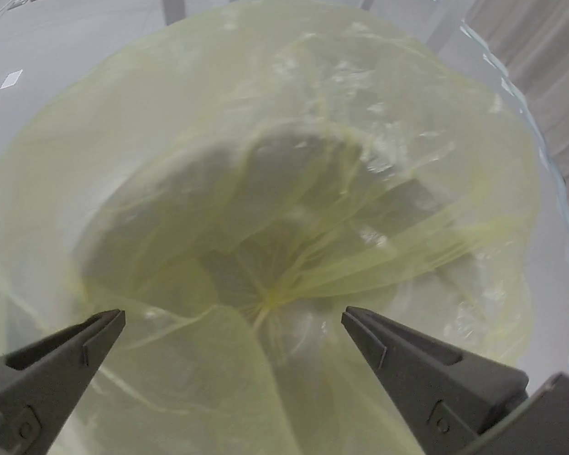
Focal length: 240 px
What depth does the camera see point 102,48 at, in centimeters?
Roughly 35.0 centimeters from the viewpoint.
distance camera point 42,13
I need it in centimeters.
Maybe 32.4 centimeters.
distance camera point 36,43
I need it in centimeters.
Looks like 30.2 centimeters.
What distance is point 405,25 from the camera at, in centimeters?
That's 66.3 centimeters.
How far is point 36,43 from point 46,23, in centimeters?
Roughly 13.5 centimeters in a straight line.
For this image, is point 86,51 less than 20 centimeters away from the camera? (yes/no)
No
